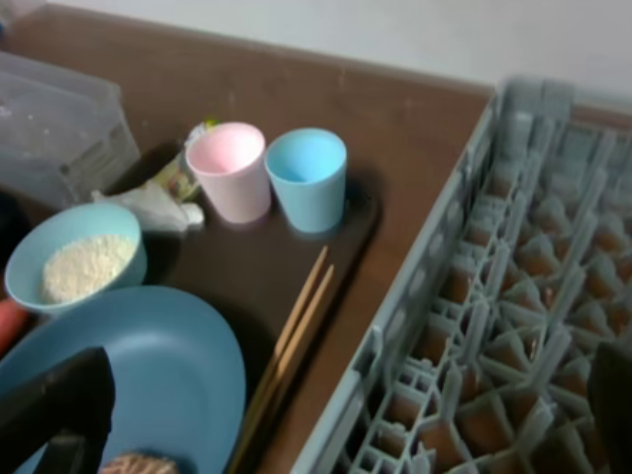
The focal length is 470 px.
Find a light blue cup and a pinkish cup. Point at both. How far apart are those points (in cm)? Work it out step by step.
Light blue cup: pixel (306, 154), depth ≈ 45.9 cm
Pinkish cup: pixel (226, 152), depth ≈ 47.1 cm
Gap across the image ≈ 8.3 cm
Depth gap = 47.1 − 45.9 = 1.2 cm
Total distance = √(gap across the image² + depth gap²) = √(8.3² + 1.2²) = 8.4 cm
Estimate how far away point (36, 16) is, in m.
0.897
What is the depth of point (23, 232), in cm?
48.8
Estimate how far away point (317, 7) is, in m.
0.663
